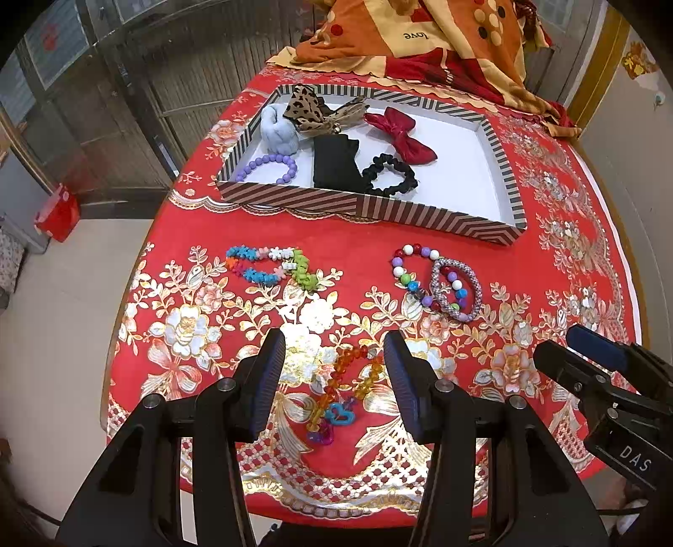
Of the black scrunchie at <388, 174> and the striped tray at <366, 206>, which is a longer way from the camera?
The black scrunchie is farther.
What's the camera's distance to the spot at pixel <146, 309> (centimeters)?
Somewhere near 21.2 cm.
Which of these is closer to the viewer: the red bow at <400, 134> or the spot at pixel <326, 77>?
The nearer one is the red bow at <400, 134>.
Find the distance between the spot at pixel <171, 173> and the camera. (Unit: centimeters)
Approximately 108.8 cm.
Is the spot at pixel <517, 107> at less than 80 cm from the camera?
Yes
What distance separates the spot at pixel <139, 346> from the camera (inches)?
Looks like 7.8 in.
